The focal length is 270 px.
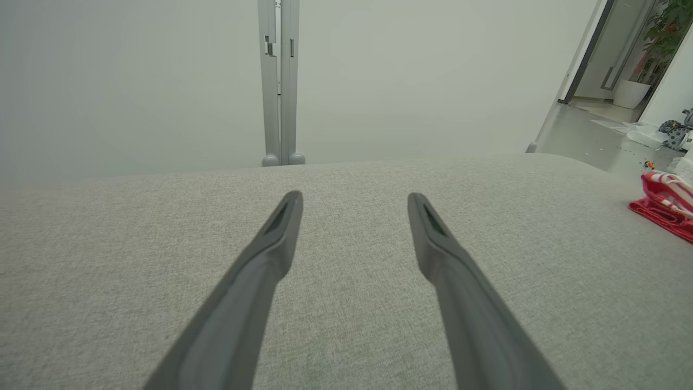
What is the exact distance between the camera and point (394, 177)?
0.338 metres

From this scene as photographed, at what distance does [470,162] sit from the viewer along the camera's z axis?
42.8 centimetres

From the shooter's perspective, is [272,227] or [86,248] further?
[86,248]

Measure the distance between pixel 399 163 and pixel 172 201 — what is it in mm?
284

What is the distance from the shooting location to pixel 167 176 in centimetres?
29.3

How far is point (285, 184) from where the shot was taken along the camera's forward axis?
29.3cm

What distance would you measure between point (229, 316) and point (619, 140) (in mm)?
3361

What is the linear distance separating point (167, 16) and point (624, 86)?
17.362 ft

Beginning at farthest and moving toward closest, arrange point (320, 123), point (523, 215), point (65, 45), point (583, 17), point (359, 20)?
point (583, 17) → point (320, 123) → point (359, 20) → point (65, 45) → point (523, 215)

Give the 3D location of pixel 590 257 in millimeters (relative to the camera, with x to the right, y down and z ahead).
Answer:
(228, 67, 237)

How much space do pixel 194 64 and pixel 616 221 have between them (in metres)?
0.704

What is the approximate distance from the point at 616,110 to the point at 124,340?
5.025 m

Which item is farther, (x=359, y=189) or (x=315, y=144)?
(x=315, y=144)

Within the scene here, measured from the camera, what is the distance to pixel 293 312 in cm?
16.1

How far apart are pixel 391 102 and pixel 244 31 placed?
0.380 meters

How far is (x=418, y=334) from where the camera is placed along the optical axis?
0.158 meters

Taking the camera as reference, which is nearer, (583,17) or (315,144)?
(315,144)

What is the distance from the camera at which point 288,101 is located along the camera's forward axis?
60.2 cm

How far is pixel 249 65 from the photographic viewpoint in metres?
0.536

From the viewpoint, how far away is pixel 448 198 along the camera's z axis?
0.978ft

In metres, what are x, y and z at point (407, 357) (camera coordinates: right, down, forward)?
(0.035, 0.096, 0.146)

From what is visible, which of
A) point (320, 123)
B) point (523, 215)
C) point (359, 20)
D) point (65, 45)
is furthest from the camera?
point (320, 123)

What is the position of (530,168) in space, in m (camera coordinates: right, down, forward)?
(0.305, -0.029, 0.431)
